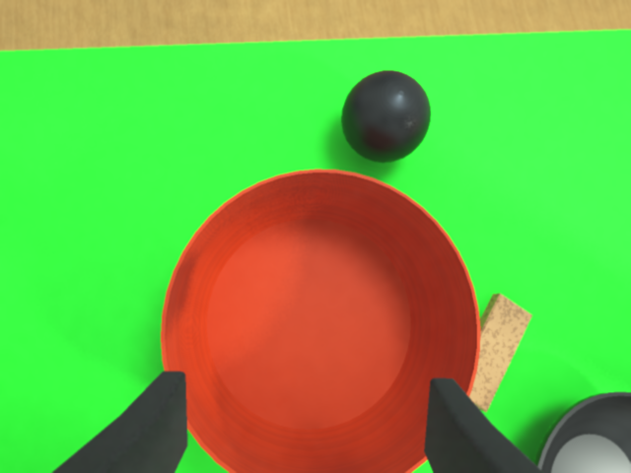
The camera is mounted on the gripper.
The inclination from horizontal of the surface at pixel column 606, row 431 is 28 deg.
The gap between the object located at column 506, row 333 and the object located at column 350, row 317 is 0.021 meters.
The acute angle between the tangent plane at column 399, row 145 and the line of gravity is 27 deg.
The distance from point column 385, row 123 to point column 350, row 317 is 0.091 meters.
